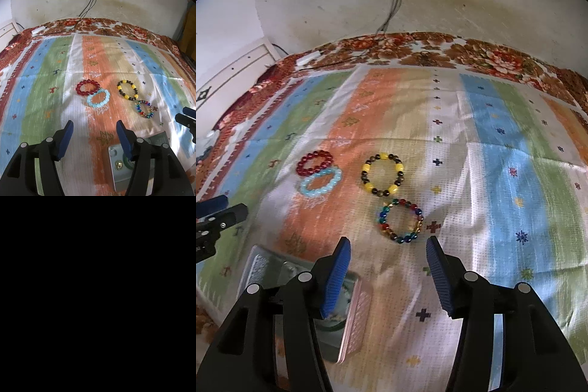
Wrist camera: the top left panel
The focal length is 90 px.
1. Work out how far the metal jewelry box at <117, 162> is from the camera's viewpoint. (in metres)
Its depth is about 0.121 m.
2. Estimate how far from the lens the flowered bedspread at <130, 31> is. (in metres)
Looks like 0.693 m.
3. Camera-to-spot at <129, 78> range, in metres?
Approximately 0.337 m.
4. The spot at <124, 131> is how far from the camera, in metres?
About 0.093 m from the camera.
5. Estimate the distance from the camera to the spot at <113, 104>. (in metres)
0.266 m or so.
6. distance the spot at <124, 131> and the flowered bedspread at <130, 31>
(in metres)
My estimate is 0.958 m.
7. Nearer to camera: the spot at <63, 49>, or the spot at <62, 115>?
The spot at <62, 115> sits closer.
